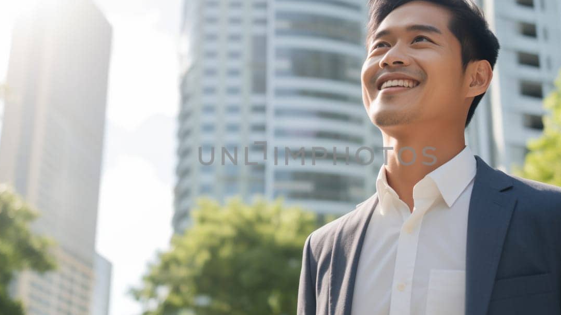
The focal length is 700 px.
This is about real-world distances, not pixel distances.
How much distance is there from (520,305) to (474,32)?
967 millimetres

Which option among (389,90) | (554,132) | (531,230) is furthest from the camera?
(554,132)

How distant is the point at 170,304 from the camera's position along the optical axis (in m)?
23.0

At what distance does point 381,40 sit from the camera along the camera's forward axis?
2.30 meters

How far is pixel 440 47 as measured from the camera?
218cm

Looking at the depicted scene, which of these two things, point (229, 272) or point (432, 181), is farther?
point (229, 272)

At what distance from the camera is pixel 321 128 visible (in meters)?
76.2

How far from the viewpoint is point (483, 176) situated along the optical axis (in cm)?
208

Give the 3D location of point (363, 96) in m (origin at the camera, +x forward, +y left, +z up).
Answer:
(2.31, -0.27, 0.20)

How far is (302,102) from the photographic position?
252 feet

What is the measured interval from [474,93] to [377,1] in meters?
0.48

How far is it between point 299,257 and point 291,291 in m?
1.65

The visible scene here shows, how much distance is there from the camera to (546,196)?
1875 millimetres

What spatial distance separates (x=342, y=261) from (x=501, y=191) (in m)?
0.54

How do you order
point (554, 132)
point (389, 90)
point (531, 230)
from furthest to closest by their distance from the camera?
1. point (554, 132)
2. point (389, 90)
3. point (531, 230)

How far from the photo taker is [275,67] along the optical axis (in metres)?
78.6

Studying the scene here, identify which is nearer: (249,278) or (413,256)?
(413,256)

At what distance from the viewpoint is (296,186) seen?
2939 inches

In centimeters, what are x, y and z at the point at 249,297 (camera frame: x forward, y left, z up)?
(2160, 94, -429)

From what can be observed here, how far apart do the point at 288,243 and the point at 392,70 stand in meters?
21.2

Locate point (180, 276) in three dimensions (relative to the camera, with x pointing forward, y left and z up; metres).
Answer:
(22.81, 3.21, -3.84)

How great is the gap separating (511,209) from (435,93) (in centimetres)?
44

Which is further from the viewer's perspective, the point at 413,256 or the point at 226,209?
the point at 226,209
